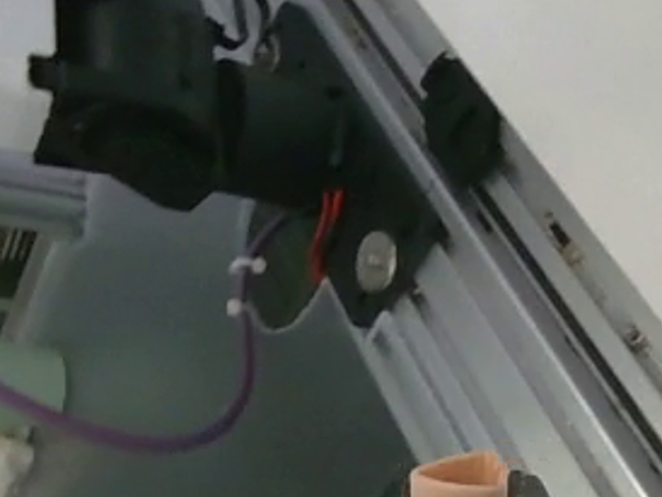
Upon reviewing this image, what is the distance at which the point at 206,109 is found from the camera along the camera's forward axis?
1.379 ft

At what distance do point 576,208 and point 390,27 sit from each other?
0.580 ft

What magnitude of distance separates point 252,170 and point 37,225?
368 mm

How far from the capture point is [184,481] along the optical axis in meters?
0.59

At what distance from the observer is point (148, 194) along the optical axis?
44.9 centimetres

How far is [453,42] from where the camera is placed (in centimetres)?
43.3

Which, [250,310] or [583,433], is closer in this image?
[583,433]

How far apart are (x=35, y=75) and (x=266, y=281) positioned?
18.4cm

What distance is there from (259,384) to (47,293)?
36.8 centimetres

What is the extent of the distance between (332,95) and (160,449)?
265 millimetres

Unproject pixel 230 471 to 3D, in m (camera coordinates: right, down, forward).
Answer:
(-0.056, 0.126, 0.543)

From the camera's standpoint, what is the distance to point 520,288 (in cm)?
37.9

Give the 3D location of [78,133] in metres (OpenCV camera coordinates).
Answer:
(-0.098, -0.044, 0.411)

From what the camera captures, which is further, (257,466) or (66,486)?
(66,486)

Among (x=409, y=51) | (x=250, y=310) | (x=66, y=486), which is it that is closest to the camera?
(x=409, y=51)

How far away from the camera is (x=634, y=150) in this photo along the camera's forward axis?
0.33 meters

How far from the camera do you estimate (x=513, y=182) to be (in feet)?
1.32

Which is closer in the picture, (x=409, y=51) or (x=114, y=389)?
(x=409, y=51)

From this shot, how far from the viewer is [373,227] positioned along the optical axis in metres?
0.45

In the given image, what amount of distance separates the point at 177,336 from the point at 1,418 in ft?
0.71

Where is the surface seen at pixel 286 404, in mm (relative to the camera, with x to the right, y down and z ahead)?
(-23, 82, 504)

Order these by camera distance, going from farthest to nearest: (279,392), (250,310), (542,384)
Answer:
(250,310), (279,392), (542,384)

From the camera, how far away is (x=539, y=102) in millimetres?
379
